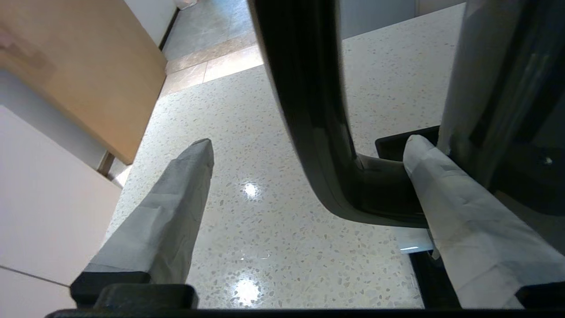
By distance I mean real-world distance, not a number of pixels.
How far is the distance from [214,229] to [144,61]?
254.0cm

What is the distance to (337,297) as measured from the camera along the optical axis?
7.90 inches

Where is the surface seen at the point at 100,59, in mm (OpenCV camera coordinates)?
(-1198, -695, 1888)

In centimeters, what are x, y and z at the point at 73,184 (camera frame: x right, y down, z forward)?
(-99.3, 9.6, 135.8)

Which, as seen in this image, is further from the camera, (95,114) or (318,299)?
(95,114)

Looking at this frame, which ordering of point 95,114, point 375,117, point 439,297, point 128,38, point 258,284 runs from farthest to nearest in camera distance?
point 128,38
point 95,114
point 375,117
point 258,284
point 439,297

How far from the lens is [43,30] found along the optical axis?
1528 mm

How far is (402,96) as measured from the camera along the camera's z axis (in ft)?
0.942

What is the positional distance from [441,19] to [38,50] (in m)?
1.876

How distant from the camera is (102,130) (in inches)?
68.67

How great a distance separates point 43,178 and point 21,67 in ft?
1.894

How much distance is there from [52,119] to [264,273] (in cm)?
185.1

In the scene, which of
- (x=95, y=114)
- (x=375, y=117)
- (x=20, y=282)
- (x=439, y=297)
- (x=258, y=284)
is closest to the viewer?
(x=439, y=297)

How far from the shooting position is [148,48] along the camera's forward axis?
2.497m

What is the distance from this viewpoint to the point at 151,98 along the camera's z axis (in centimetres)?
232.3

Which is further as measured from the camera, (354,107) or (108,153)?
(108,153)

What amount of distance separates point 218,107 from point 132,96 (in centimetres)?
205.0

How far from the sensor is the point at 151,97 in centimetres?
234.1

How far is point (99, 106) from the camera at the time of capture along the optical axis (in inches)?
69.49

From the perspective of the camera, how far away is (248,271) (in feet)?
0.768

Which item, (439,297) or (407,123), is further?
(407,123)

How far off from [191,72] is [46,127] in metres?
1.319

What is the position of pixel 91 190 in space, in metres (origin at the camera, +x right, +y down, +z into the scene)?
(-0.963, 0.132, 1.447)
